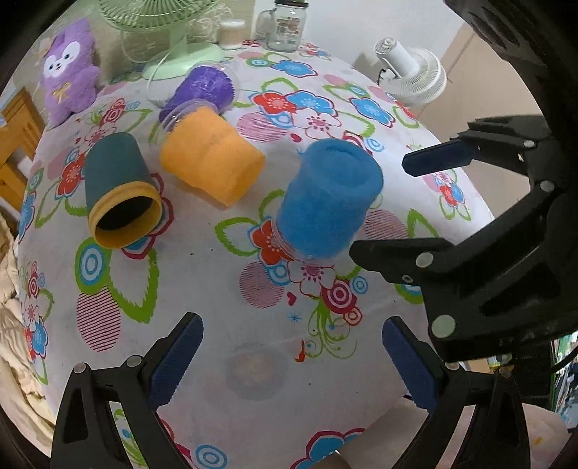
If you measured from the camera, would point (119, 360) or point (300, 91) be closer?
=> Point (119, 360).
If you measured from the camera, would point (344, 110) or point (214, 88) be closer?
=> Point (214, 88).
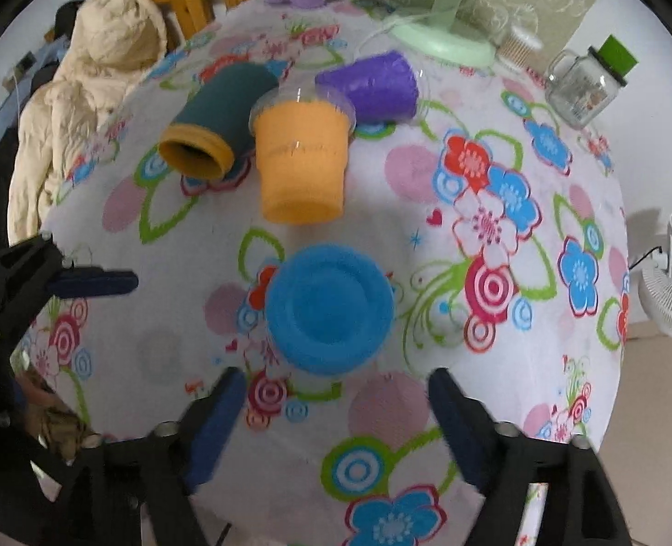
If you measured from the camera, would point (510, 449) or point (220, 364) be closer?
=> Point (510, 449).
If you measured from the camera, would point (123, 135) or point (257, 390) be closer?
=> Point (257, 390).
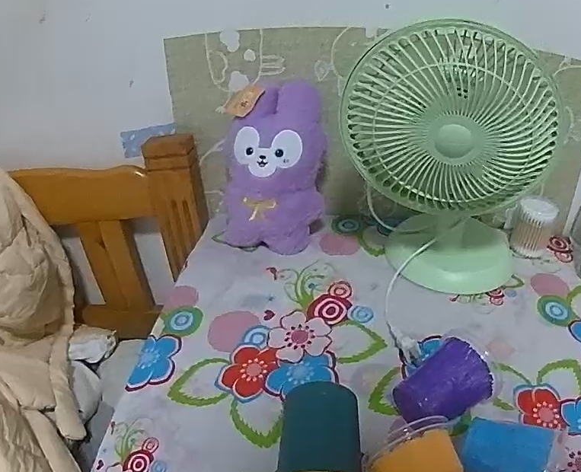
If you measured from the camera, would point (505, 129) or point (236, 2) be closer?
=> Point (505, 129).
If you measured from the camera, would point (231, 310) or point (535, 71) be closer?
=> Point (535, 71).
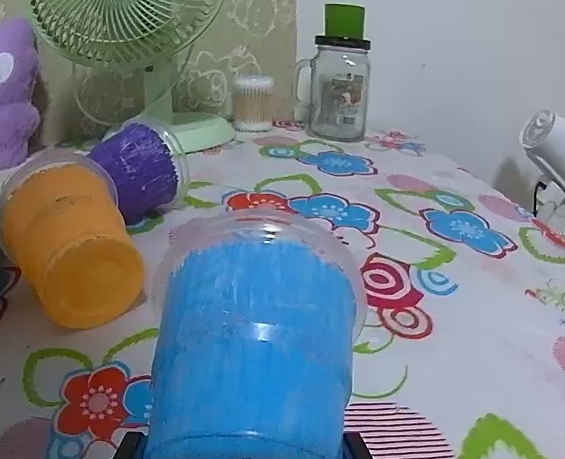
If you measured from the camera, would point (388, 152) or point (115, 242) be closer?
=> Point (115, 242).
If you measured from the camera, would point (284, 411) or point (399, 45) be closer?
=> Point (284, 411).
